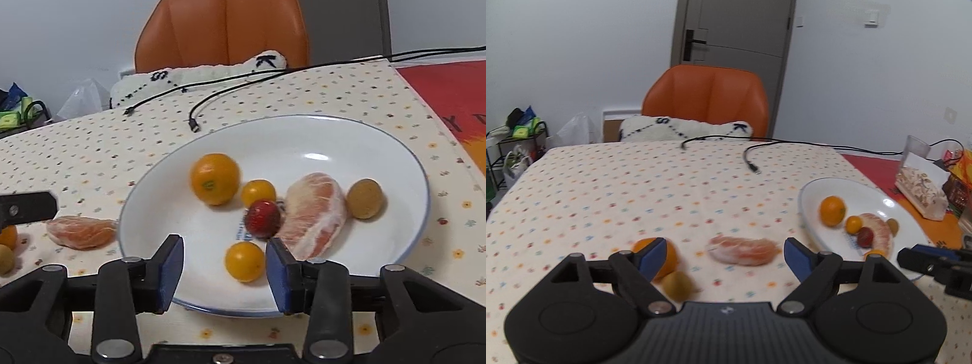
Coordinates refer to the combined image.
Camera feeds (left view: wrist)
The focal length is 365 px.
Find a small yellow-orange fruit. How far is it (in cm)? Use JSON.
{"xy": [245, 261], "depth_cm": 20.5}
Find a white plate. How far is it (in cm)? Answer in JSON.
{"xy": [383, 148], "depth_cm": 25.5}
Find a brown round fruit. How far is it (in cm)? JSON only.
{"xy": [364, 197], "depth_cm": 22.6}
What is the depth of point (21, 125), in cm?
175.5
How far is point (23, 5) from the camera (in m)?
1.63
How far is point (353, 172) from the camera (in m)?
0.27
